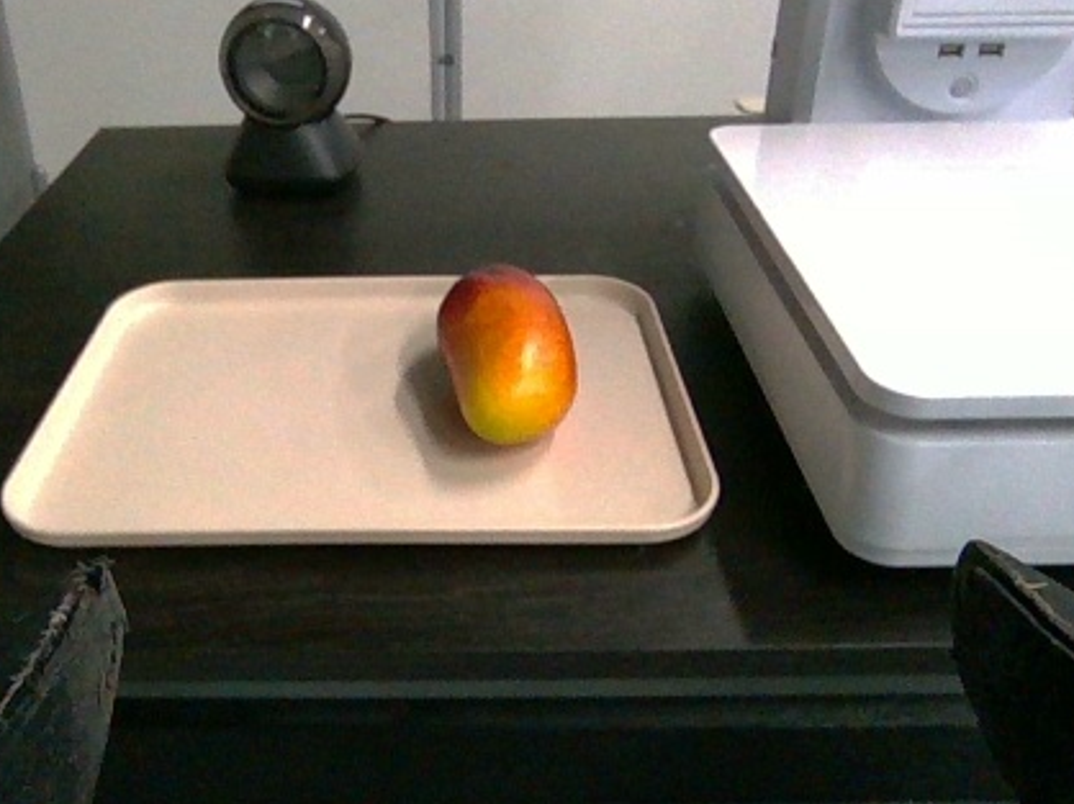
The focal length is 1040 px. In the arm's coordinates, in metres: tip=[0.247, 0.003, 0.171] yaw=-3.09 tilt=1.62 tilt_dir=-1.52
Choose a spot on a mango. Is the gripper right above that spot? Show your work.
Mango: at (510, 353)
Where the gripper would land: below the image
Offset right in the image ≈ 0.022 m
Offset up in the image ≈ 0.322 m
Image right, in the arm's axes = (cos(yaw), sin(yaw)) = (cos(-3.09), sin(-3.09)) = (-0.999, -0.052)
Image up, in the arm's axes = (-sin(yaw), cos(yaw)) = (0.052, -0.999)
Move = offset right × image right + offset up × image up = 0.022 × (-0.999, -0.052) + 0.322 × (0.052, -0.999) = (-0.005, -0.323) m
Goal = tip + move = (0.247, 0.003) + (-0.005, -0.323) = (0.242, -0.320) m
Distance to move = √((-0.005)² + (-0.323)²) = 0.323 m
Lined up (within 0.02 m)? 0.323 ≥ 0.02, so no
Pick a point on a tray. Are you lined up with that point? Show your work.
Tray: at (237, 427)
Where the gripper would land: below the image
Offset right in the image ≈ -0.106 m
Offset up in the image ≈ 0.341 m
Image right, in the arm's axes = (cos(yaw), sin(yaw)) = (cos(-3.09), sin(-3.09)) = (-0.999, -0.052)
Image up, in the arm's axes = (-sin(yaw), cos(yaw)) = (0.052, -0.999)
Move = offset right × image right + offset up × image up = -0.106 × (-0.999, -0.052) + 0.341 × (0.052, -0.999) = (0.124, -0.335) m
Goal = tip + move = (0.247, 0.003) + (0.124, -0.335) = (0.371, -0.332) m
Distance to move = √(0.124² + (-0.335)²) = 0.357 m
Lined up (within 0.02 m)? 0.357 ≥ 0.02, so no
